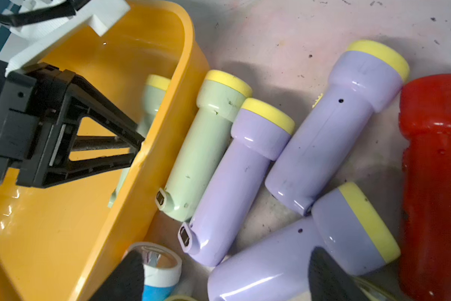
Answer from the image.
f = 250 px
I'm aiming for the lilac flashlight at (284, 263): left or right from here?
My answer: right.

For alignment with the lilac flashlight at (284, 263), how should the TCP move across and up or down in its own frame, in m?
It's 0.041m to the right and 0.062m down in the gripper's frame.

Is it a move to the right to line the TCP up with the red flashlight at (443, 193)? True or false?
True.

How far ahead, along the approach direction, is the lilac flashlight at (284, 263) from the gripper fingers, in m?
That'd be 0.042m.

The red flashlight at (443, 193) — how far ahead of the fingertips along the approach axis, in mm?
Close to 47mm.

